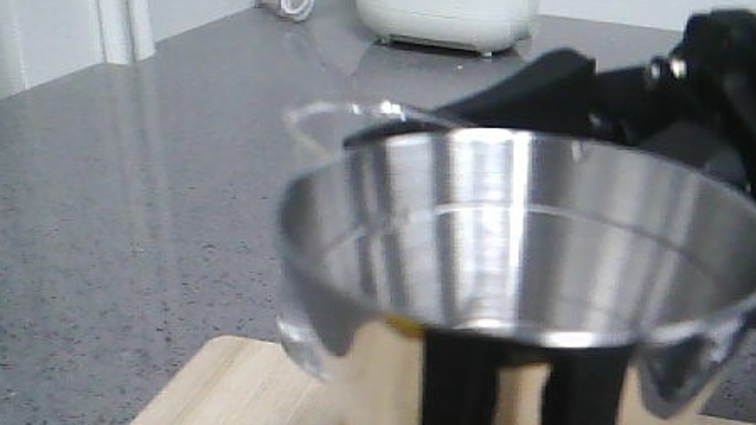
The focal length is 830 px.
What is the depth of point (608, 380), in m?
0.07
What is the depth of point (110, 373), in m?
0.36
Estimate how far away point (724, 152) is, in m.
0.19
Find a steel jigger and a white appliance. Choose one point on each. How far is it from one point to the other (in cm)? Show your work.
Steel jigger: at (527, 304), depth ≈ 10.4 cm
White appliance: at (463, 9), depth ≈ 91.6 cm
Offset across the image ≈ 35.8 cm
Depth offset = 91.6 - 10.4 = 81.2 cm
Distance = √(offset across the image² + depth offset²) = √(35.8² + 81.2²) = 88.7 cm
